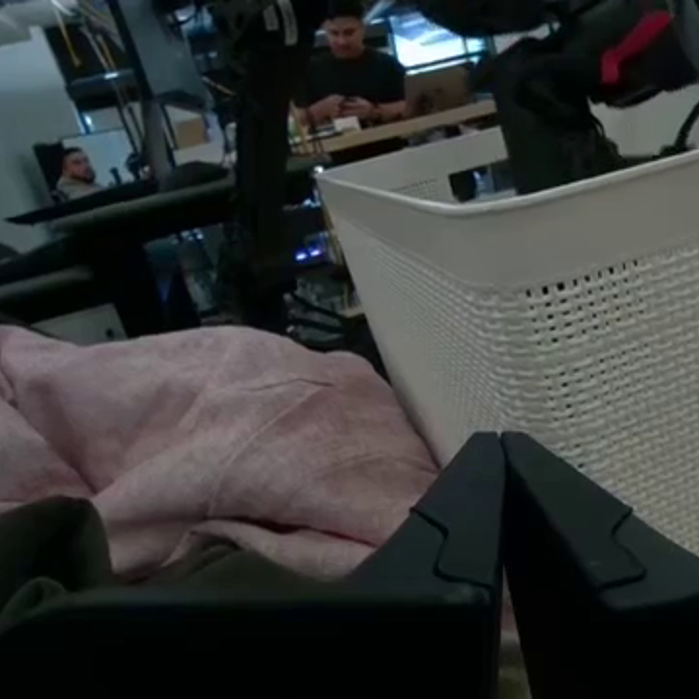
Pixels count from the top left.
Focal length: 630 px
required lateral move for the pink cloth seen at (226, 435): left
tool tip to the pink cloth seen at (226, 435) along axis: 21.8 centimetres
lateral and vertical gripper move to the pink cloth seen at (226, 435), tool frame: left by 13.1 centimetres and down by 11.3 centimetres
